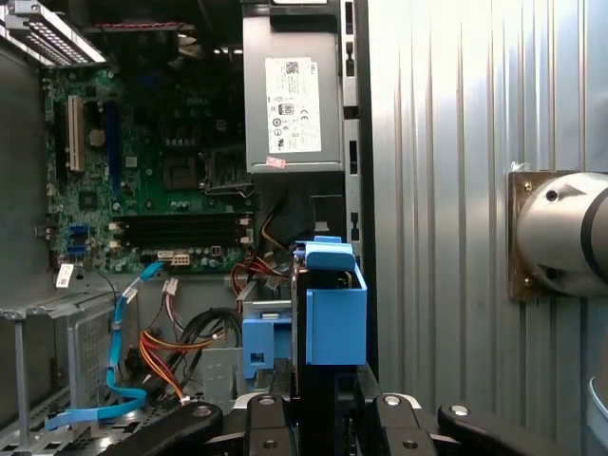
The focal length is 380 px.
To reach the white sticker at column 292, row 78 in this image, which way should the green motherboard at column 150, row 184 go vertically?
Up.
Along the horizontal axis of the image, is the green motherboard at column 150, row 184 left or right of the white sticker?
Left.
With fingers that open to 4 inches, is the white sticker narrow enough for the gripper to close around it? (yes/no)
Yes.
